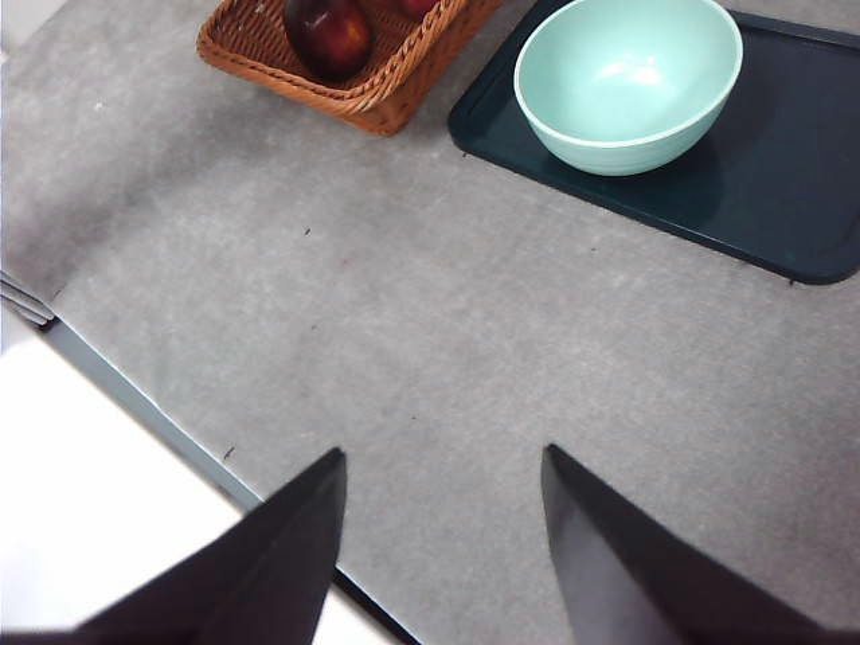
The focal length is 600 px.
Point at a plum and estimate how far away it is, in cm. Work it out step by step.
Pixel: (327, 34)
Edge pixels: (289, 42), (372, 42)
Size in the image = 372 - 289 = 83 px
Physical size ~ 6.2 cm
Depth = focal length * physical size / size in the image = 600 * 6.2 / 83 = 44.8 cm
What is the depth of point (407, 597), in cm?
30.3
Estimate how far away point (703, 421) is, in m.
0.300
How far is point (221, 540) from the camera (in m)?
0.086
